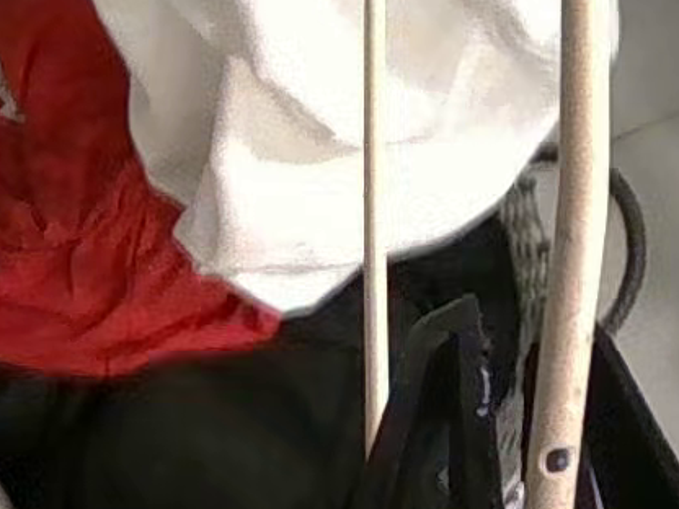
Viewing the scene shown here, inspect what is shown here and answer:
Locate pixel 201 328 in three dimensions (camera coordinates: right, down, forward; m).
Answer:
(-0.064, 0.036, 0.510)

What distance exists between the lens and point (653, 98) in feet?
4.017

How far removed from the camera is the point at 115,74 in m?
0.483

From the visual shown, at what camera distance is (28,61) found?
494mm

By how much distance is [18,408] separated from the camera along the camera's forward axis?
50.2 cm

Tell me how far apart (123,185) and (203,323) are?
75mm

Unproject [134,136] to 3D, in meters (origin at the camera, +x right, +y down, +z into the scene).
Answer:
(-0.081, -0.047, 0.444)

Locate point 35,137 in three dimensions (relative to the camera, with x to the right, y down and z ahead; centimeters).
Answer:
(-13.2, -5.0, 48.9)

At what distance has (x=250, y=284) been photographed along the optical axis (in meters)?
0.452

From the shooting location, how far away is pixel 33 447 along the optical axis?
19.69 inches

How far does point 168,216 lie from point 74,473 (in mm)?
124

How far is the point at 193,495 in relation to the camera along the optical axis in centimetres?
49.8

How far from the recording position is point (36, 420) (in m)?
0.504

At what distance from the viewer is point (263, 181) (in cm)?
40.4
